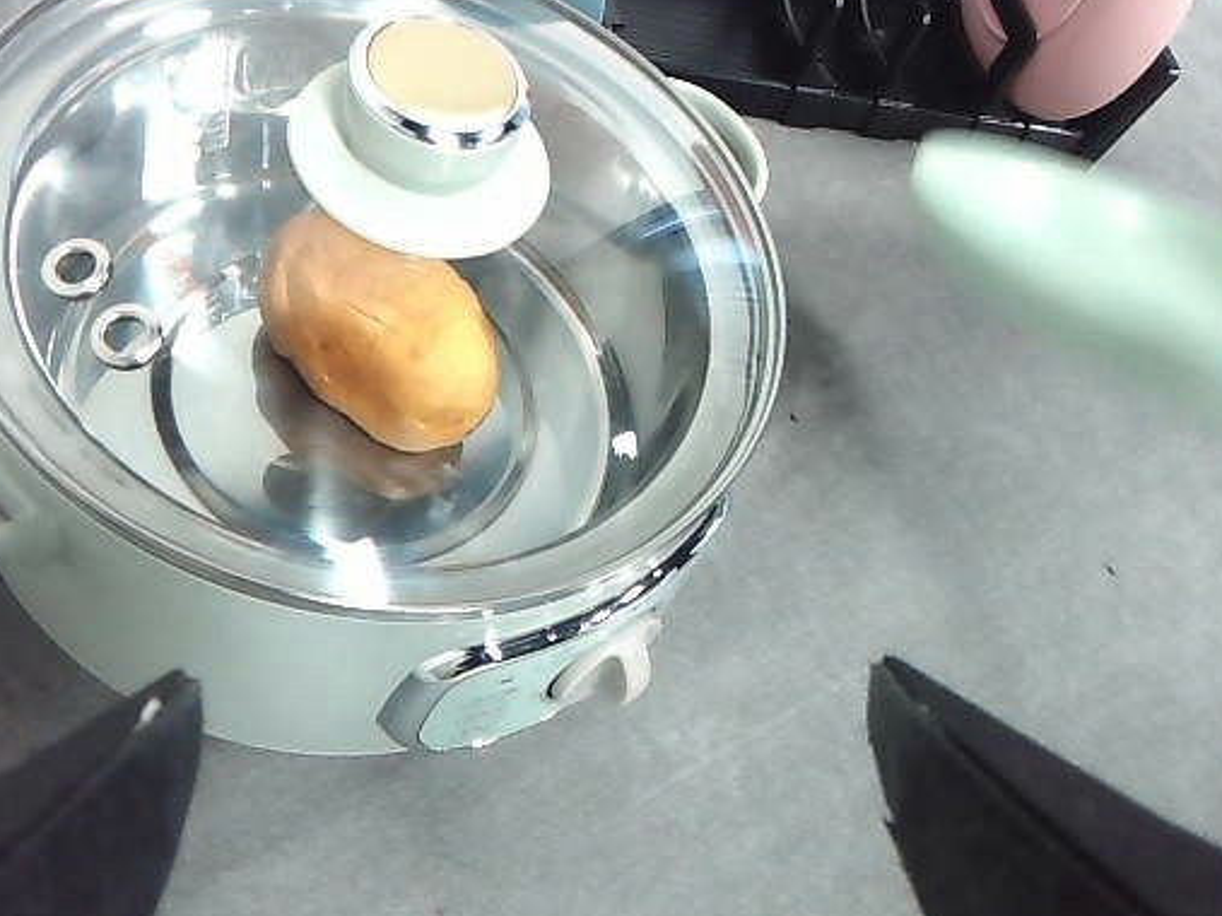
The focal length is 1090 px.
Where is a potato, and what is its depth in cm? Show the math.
Location: (384, 329)
Edge pixels: (261, 288), (497, 388)
Size in pixels = √((497 − 261)² + (388 − 288)²) = 256 px
Actual size ≈ 8.4 cm
Distance from the camera = focal length × actual size / size in pixels = 1090 × 8.4 / 256 = 35.8 cm
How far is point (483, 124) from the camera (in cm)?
27.1
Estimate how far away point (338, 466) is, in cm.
39.0
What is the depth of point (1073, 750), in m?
0.46
